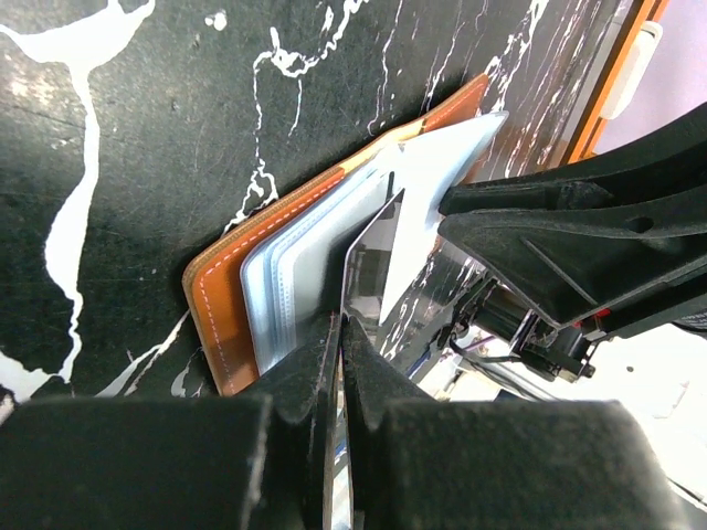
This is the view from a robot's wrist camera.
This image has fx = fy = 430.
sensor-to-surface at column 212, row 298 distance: 10.6cm
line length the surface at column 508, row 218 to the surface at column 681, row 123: 8.5cm
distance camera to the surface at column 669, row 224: 16.3cm
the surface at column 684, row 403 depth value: 44.2cm
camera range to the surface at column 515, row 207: 21.0cm
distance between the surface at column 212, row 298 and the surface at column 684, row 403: 52.7cm
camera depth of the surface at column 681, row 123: 18.7cm
